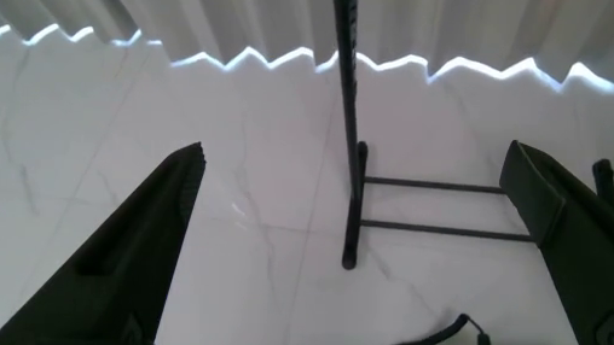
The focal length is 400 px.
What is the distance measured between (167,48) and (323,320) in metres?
1.18

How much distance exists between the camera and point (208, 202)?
1.23 m

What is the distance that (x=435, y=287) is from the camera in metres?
1.03

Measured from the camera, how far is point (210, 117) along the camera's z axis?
139.2cm

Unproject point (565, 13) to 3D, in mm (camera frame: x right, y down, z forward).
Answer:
(775, -477, 1128)

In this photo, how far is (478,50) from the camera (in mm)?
1334

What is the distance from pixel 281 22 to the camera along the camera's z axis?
4.579 ft

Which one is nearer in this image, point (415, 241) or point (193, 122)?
point (415, 241)

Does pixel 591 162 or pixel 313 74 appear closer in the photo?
pixel 591 162

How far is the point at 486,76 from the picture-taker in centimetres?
134.6

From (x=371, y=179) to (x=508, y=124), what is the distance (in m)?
0.49

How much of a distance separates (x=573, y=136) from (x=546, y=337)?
63.0 centimetres

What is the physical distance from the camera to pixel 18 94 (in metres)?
1.55

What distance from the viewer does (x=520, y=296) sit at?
1.00m

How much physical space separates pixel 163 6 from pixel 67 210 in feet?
2.54

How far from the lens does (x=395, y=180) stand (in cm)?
119.1

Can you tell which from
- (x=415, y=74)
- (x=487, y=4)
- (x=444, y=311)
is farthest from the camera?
(x=415, y=74)

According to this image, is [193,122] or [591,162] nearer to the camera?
[591,162]

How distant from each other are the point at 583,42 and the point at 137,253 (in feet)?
4.71

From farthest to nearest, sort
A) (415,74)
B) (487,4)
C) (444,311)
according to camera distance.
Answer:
(415,74) > (487,4) > (444,311)

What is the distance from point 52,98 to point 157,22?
0.50m

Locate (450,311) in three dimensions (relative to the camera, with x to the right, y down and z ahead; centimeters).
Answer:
(37.1, 36.1, 100.1)

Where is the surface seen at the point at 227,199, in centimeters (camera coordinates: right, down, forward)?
(-24.2, 8.5, 122.9)
